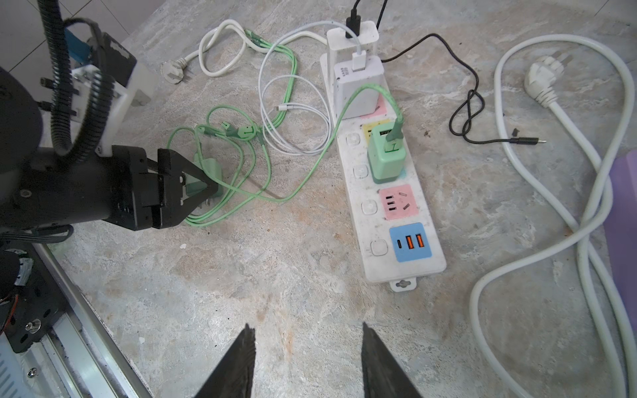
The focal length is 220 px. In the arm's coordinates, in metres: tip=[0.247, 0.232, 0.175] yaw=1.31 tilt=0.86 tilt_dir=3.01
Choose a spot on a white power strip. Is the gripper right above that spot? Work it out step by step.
White power strip: at (399, 243)
Spot straight below the gripper: (327, 322)
Error right in the picture ≈ 0.078 m
Error up in the picture ≈ 0.069 m
Picture right, in the arm's axes = (cos(yaw), sin(yaw)) = (cos(1.31), sin(1.31)) = (0.258, 0.966)
Picture up, in the arm's axes = (-sin(yaw), cos(yaw)) = (-0.966, 0.258)
Move = error right · picture right + error up · picture up = 0.078 · (0.258, 0.966) + 0.069 · (-0.966, 0.258) = (-0.047, 0.093) m
Target = tip + move = (0.247, 0.232) + (-0.047, 0.093) = (0.200, 0.325) m
Length of the move = √((-0.047)² + 0.093²) = 0.104 m
Lined up (within 0.02 m)? 0.104 ≥ 0.02, so no
